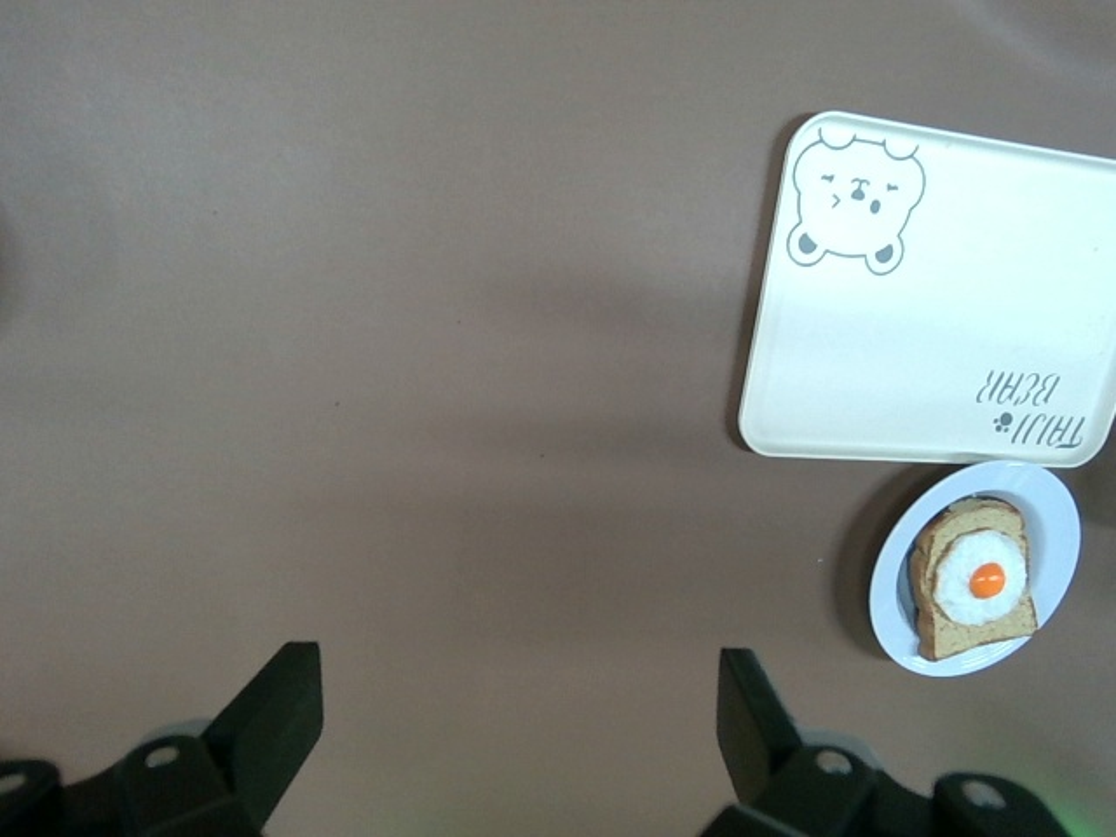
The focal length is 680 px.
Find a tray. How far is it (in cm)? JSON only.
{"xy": [935, 326], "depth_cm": 56.8}
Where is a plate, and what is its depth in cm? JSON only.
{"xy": [1029, 487], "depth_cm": 60.1}
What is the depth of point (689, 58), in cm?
47.0
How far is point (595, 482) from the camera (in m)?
0.545
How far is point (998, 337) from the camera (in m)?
0.584
